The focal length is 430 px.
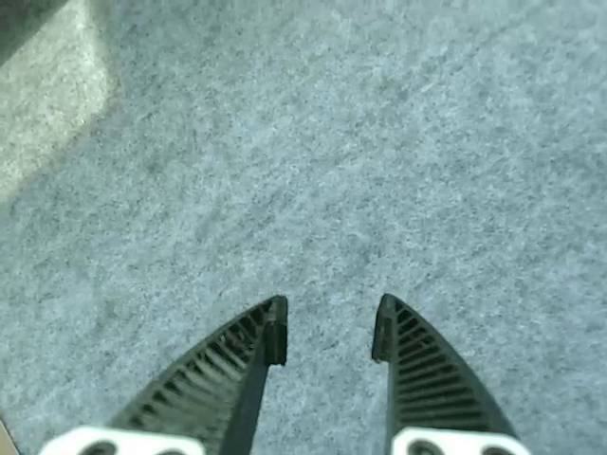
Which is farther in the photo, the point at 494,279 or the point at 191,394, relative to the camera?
the point at 494,279

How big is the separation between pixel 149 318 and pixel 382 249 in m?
0.108

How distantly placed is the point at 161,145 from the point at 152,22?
74 millimetres

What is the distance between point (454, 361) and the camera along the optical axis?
9.2 cm

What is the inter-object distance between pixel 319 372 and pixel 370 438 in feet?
0.096

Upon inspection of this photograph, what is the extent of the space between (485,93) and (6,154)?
253 mm

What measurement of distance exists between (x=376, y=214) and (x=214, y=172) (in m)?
0.079

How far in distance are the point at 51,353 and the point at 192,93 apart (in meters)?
0.142

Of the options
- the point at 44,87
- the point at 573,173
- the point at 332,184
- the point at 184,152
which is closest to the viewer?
the point at 573,173

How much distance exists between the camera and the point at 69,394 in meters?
0.195

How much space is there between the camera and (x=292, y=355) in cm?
17.0

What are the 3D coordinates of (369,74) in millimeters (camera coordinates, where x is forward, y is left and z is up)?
(188, -24, 67)

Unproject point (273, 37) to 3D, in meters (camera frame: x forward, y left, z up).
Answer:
(0.207, 0.020, 0.092)

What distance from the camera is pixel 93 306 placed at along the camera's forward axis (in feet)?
0.661

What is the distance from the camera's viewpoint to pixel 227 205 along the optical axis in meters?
0.193

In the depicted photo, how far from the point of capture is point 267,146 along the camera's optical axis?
19.4 centimetres

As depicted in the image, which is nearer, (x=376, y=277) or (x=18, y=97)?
(x=376, y=277)

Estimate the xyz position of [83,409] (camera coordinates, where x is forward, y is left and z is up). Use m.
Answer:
(0.191, 0.103, -0.081)

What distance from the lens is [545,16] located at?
0.170m

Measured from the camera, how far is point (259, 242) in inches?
7.27

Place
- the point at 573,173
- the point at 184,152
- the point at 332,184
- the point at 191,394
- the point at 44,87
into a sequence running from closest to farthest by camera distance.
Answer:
the point at 191,394 < the point at 573,173 < the point at 332,184 < the point at 184,152 < the point at 44,87

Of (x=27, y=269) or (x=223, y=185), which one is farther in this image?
(x=27, y=269)

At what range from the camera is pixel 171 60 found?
222 mm
